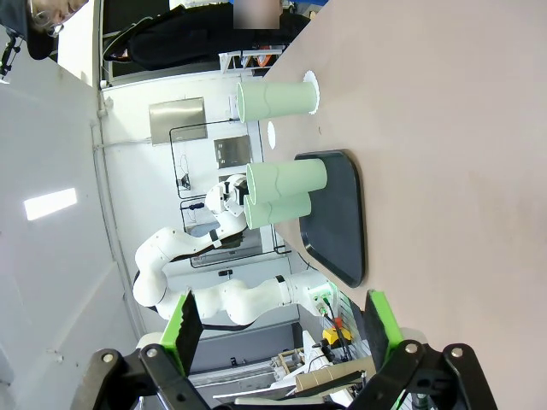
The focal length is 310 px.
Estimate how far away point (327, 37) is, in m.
0.511
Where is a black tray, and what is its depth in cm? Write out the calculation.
Location: (331, 231)
Endpoints: (325, 151), (336, 275)
Span in the image = sqrt((336 - 325)^2 + (275 - 151)^2) = 124 px
True span ≈ 26.7 cm
Distance = focal length * true span / span in the image = 310 * 26.7 / 124 = 66.8 cm
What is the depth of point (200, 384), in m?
3.399
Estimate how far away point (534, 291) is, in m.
0.207
